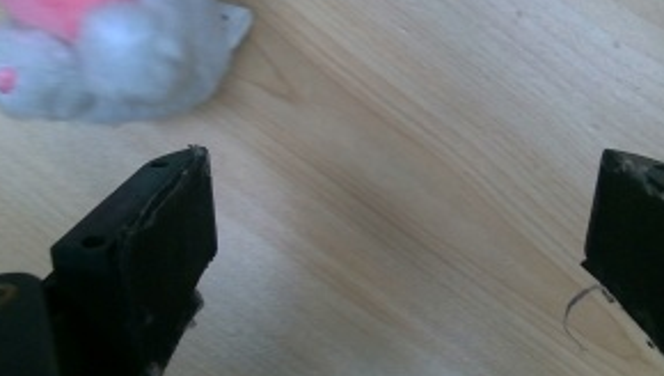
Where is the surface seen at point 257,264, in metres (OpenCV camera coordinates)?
(-0.023, 0.024, 0.161)

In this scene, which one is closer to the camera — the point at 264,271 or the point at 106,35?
the point at 106,35

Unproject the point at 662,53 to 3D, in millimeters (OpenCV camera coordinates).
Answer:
(105, -42, 149)

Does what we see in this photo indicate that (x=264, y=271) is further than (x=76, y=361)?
Yes

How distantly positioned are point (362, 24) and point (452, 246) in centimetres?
7.5

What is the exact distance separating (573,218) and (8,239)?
180 mm

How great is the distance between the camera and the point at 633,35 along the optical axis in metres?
0.149

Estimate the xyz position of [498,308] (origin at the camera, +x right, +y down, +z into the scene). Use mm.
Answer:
(54, 39, 162)

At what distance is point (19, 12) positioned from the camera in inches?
4.19

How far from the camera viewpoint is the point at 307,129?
0.155 m

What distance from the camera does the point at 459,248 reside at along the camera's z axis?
159 millimetres

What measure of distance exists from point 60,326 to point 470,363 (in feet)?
0.435

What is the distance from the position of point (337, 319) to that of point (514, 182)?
0.235 feet

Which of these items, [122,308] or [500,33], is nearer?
[122,308]

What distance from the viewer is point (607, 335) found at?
0.162m

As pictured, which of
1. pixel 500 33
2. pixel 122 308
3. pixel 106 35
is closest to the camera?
pixel 122 308

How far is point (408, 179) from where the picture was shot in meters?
0.157

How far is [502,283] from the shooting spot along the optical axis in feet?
0.527

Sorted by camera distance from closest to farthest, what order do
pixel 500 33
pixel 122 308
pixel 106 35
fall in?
1. pixel 122 308
2. pixel 106 35
3. pixel 500 33

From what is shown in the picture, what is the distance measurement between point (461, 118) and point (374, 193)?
0.036m

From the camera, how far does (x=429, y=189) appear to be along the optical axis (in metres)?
0.157

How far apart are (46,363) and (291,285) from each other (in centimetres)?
10.9

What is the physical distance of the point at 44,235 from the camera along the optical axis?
0.162 m
